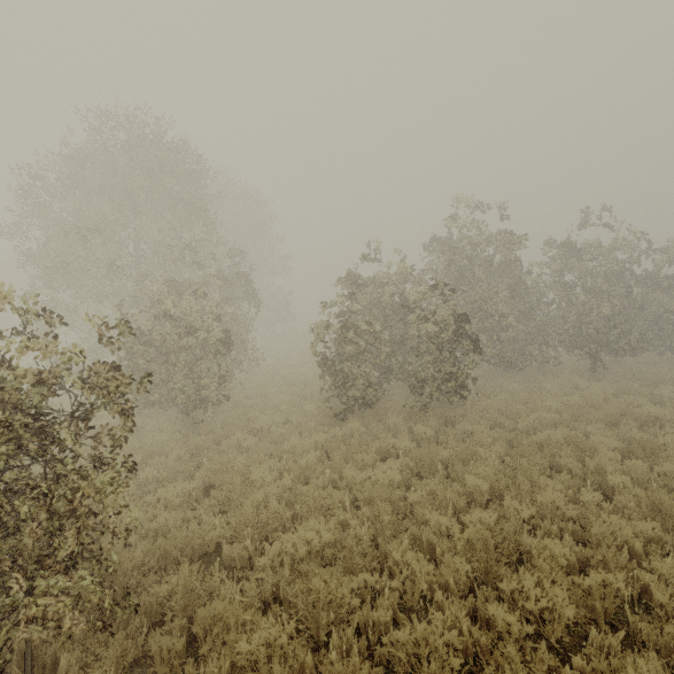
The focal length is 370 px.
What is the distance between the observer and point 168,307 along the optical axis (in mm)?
9583

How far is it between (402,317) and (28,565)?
1148 centimetres

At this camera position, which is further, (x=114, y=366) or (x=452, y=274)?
(x=452, y=274)

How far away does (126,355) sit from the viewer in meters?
11.0

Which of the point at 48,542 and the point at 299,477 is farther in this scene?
the point at 299,477

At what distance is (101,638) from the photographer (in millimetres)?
4138

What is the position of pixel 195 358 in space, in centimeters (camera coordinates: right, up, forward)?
(-421, -66, 1103)

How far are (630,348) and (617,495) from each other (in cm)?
1132

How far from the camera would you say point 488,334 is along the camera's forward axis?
48.5ft

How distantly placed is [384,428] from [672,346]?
50.4 ft

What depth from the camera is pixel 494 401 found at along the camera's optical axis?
1157 centimetres

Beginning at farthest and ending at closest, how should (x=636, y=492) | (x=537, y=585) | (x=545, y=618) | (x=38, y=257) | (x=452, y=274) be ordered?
(x=38, y=257), (x=452, y=274), (x=636, y=492), (x=537, y=585), (x=545, y=618)

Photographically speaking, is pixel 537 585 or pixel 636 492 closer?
pixel 537 585

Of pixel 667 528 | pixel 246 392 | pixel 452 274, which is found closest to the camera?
pixel 667 528

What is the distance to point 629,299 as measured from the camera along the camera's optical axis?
1677 cm

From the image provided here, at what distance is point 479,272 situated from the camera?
538 inches

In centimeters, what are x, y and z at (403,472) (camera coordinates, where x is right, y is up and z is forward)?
(145, -295, 795)

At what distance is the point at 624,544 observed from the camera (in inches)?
214

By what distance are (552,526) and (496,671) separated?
3.07 metres

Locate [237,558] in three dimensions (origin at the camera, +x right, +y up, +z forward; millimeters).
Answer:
(-1513, -3370, 5598)

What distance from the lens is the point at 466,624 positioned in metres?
4.13

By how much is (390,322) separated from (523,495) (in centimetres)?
759
